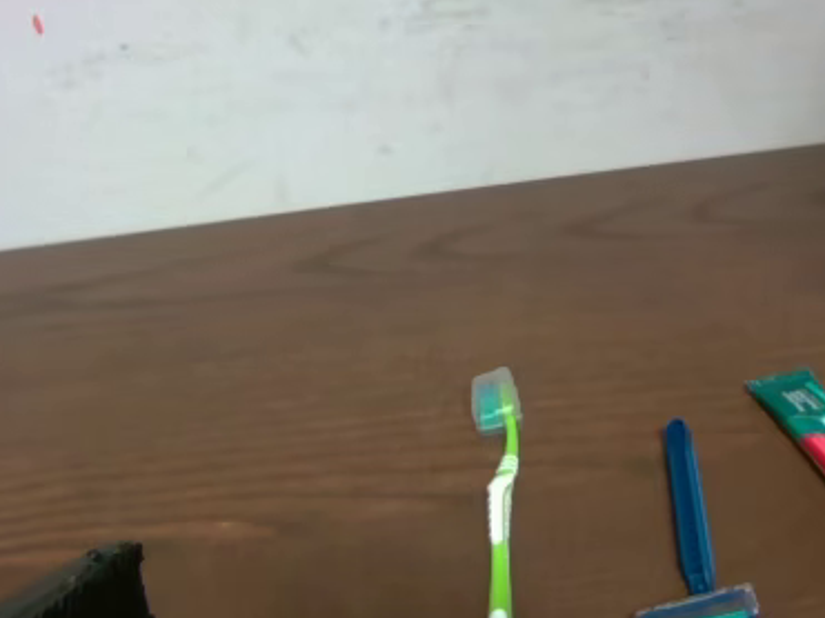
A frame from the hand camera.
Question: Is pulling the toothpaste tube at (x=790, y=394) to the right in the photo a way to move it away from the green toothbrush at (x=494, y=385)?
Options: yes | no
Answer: yes

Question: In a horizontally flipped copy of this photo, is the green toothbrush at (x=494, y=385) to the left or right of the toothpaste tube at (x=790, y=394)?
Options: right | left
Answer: right

